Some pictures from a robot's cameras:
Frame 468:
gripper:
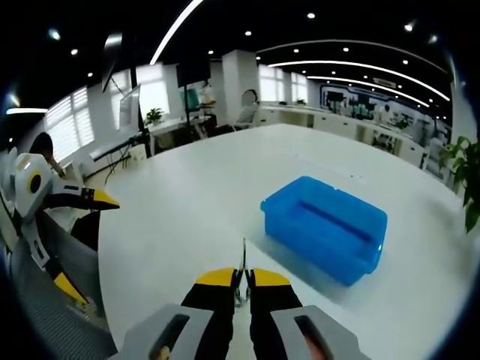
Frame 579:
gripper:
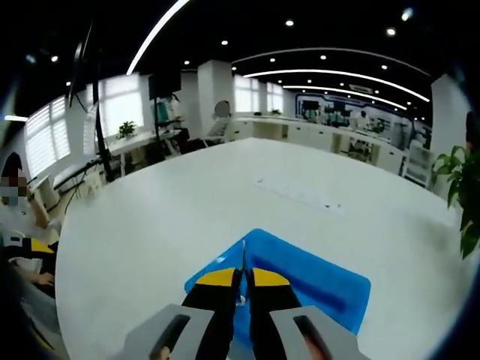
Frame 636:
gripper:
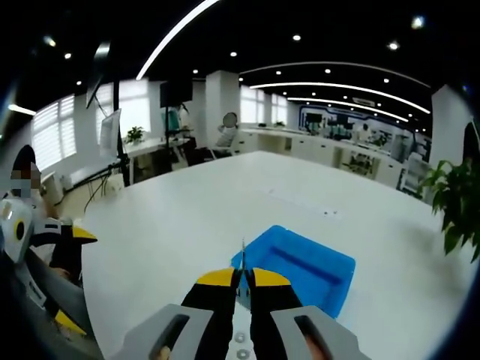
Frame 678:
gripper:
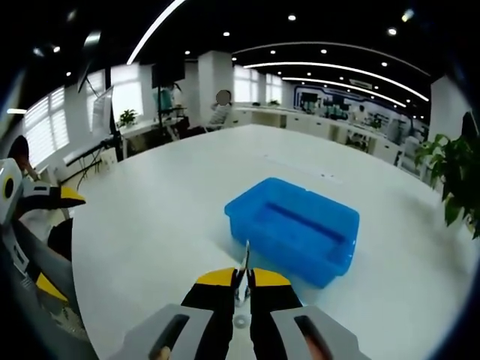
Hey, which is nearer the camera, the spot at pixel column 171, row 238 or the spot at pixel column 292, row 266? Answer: spot at pixel column 292, row 266
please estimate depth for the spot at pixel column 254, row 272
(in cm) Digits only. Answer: 9
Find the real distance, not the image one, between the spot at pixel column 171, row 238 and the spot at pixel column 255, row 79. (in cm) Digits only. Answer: 591
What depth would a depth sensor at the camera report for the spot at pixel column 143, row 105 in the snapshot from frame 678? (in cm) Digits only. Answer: 316
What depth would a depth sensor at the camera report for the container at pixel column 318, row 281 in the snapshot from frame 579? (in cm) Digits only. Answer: 16
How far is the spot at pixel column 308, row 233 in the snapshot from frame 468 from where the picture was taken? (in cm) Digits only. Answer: 17
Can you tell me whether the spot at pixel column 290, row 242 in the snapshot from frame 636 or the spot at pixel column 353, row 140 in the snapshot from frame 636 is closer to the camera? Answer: spot at pixel column 290, row 242 in the snapshot from frame 636
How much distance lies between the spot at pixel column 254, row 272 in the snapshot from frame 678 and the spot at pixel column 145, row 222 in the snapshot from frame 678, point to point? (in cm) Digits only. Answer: 24
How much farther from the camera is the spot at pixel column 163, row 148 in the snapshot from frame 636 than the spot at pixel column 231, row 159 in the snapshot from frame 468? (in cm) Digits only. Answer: 137
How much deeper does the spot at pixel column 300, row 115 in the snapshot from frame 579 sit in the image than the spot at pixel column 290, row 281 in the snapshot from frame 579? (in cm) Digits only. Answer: 488
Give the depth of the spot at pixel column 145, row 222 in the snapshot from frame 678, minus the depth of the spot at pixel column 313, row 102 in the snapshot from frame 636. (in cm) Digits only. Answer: -431
